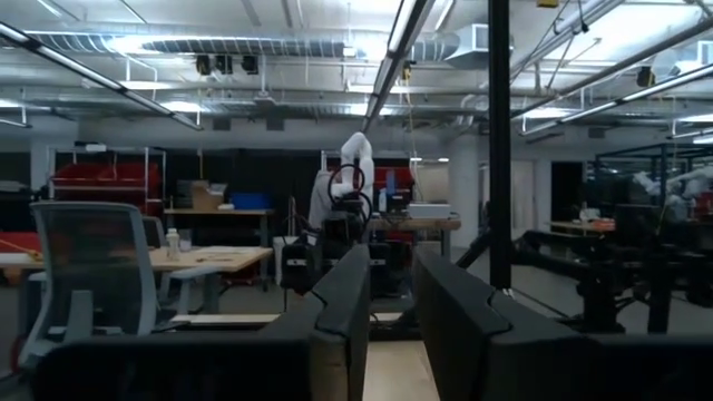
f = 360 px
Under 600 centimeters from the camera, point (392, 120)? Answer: Yes
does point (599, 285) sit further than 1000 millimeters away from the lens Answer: No
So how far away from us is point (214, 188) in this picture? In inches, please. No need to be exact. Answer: Looks like 169 inches.
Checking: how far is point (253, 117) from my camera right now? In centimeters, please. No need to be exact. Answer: Approximately 492 centimeters.
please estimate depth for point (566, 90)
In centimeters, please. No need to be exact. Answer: Point (566, 90) sits about 431 centimeters away.
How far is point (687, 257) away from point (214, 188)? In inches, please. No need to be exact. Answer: ~171 inches
